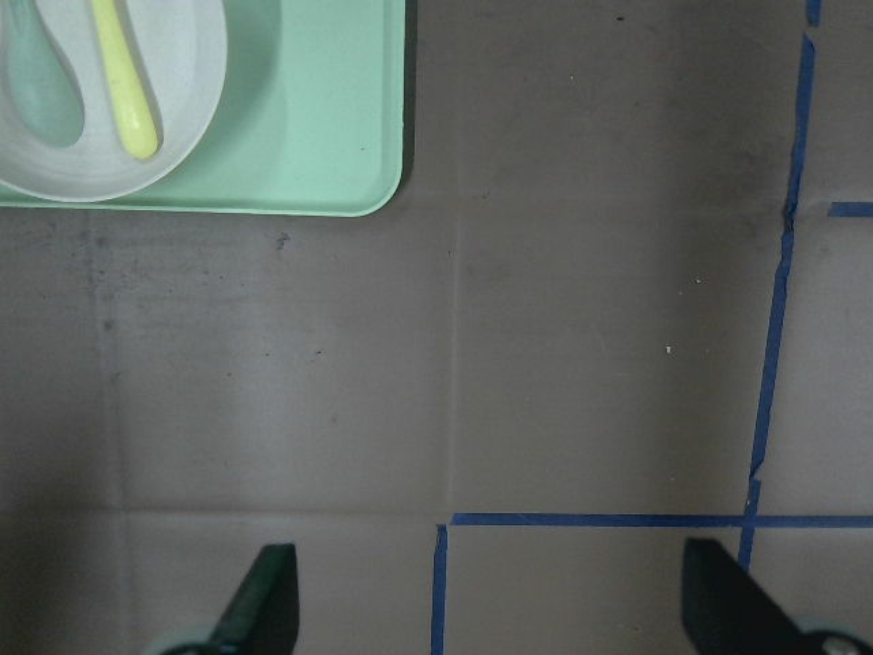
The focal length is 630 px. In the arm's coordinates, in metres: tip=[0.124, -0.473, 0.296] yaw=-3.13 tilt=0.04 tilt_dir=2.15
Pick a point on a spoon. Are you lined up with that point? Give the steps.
Spoon: at (47, 96)
Going straight down, the gripper lands at: (450, 354)
Offset right in the image ≈ -0.262 m
Offset up in the image ≈ 0.180 m
Image right, in the arm's axes = (cos(yaw), sin(yaw)) = (cos(-3.13), sin(-3.13)) = (-1.000, -0.012)
Image up, in the arm's axes = (-sin(yaw), cos(yaw)) = (0.012, -1.000)
Move = offset right × image right + offset up × image up = -0.262 × (-1.000, -0.012) + 0.180 × (0.012, -1.000) = (0.264, -0.177) m
New position = tip + move = (0.124, -0.473) + (0.264, -0.177) = (0.388, -0.650) m
Length of the move = √(0.264² + (-0.177)²) = 0.318 m
Lined up (within 0.02 m)? 0.318 ≥ 0.02, so no
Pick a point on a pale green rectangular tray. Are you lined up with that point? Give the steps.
Pale green rectangular tray: at (304, 137)
Going straight down, the gripper lands at: (450, 354)
Offset right in the image ≈ -0.095 m
Offset up in the image ≈ 0.150 m
Image right, in the arm's axes = (cos(yaw), sin(yaw)) = (cos(-3.13), sin(-3.13)) = (-1.000, -0.012)
Image up, in the arm's axes = (-sin(yaw), cos(yaw)) = (0.012, -1.000)
Move = offset right × image right + offset up × image up = -0.095 × (-1.000, -0.012) + 0.150 × (0.012, -1.000) = (0.097, -0.149) m
New position = tip + move = (0.124, -0.473) + (0.097, -0.149) = (0.221, -0.622) m
Length of the move = √(0.097² + (-0.149)²) = 0.178 m
Lined up (within 0.02 m)? 0.178 ≥ 0.02, so no
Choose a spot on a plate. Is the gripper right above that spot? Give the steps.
Plate: at (178, 37)
Going straight down, the gripper lands at: (450, 354)
Offset right in the image ≈ -0.173 m
Offset up in the image ≈ 0.214 m
Image right, in the arm's axes = (cos(yaw), sin(yaw)) = (cos(-3.13), sin(-3.13)) = (-1.000, -0.012)
Image up, in the arm's axes = (-sin(yaw), cos(yaw)) = (0.012, -1.000)
Move = offset right × image right + offset up × image up = -0.173 × (-1.000, -0.012) + 0.214 × (0.012, -1.000) = (0.176, -0.212) m
New position = tip + move = (0.124, -0.473) + (0.176, -0.212) = (0.300, -0.685) m
Length of the move = √(0.176² + (-0.212)²) = 0.276 m
Lined up (within 0.02 m)? 0.276 ≥ 0.02, so no
